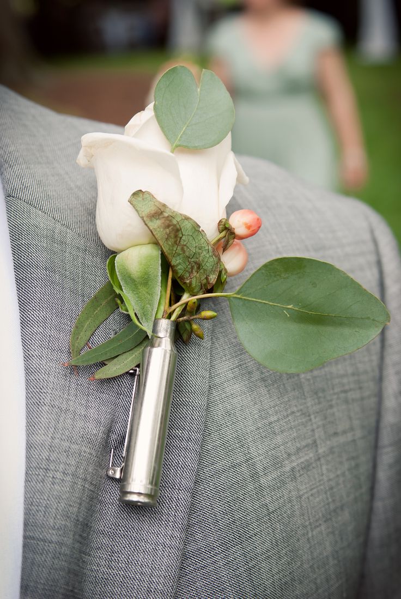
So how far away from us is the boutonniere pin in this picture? Around 28.6 centimetres
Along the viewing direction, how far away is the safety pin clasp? Around 29.6 centimetres
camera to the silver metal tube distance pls Around 28.3 centimetres
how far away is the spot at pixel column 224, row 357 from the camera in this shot Around 32.7 centimetres
